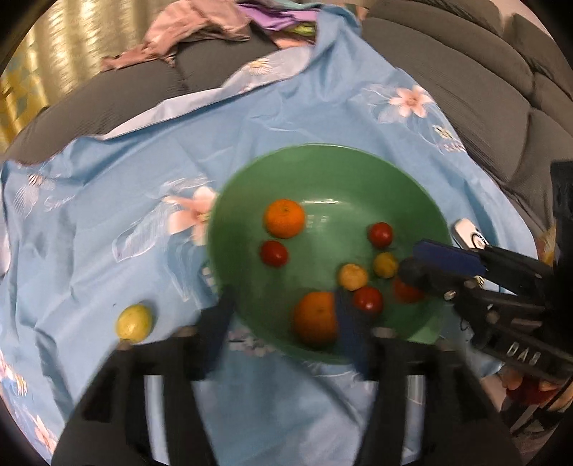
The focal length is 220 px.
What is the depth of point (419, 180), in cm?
32.4
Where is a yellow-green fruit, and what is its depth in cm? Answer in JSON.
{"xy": [134, 324], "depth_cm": 15.5}
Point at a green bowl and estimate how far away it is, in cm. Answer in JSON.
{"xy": [347, 190], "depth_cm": 25.1}
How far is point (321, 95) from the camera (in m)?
0.48
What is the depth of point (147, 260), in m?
0.21
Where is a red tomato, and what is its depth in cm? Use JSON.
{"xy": [273, 253], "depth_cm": 21.0}
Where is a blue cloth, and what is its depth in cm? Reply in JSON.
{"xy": [104, 264], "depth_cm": 18.8}
